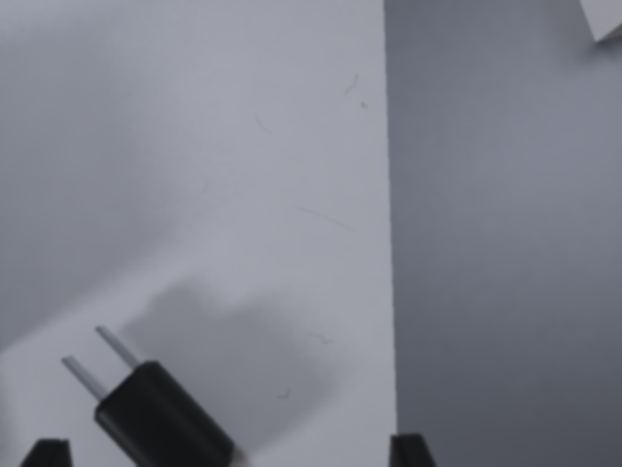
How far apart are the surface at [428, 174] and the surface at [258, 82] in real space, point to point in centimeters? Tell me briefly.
Just about 6.4 centimetres.
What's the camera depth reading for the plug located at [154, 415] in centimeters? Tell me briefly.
Around 15.3 centimetres.
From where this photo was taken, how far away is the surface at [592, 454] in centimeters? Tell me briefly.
The surface at [592, 454] sits about 18.4 centimetres away.
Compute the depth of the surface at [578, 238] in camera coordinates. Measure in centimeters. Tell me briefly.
Maybe 19.1 centimetres.
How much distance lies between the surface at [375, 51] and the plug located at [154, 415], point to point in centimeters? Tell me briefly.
About 13.4 centimetres apart.
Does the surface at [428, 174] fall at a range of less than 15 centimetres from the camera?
no
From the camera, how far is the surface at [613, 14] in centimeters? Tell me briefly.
18.9 centimetres or so.
